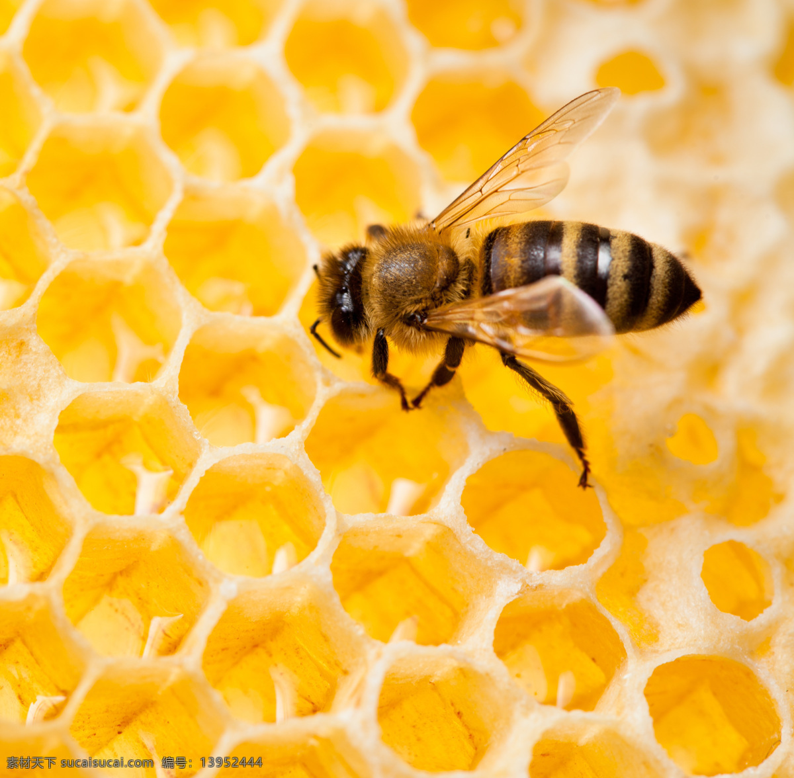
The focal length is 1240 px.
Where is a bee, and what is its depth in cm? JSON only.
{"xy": [503, 275], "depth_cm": 4.1}
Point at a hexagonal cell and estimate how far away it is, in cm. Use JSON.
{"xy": [280, 653], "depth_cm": 4.2}
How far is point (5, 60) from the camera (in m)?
0.045
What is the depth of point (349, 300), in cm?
4.2
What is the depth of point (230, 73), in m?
0.048
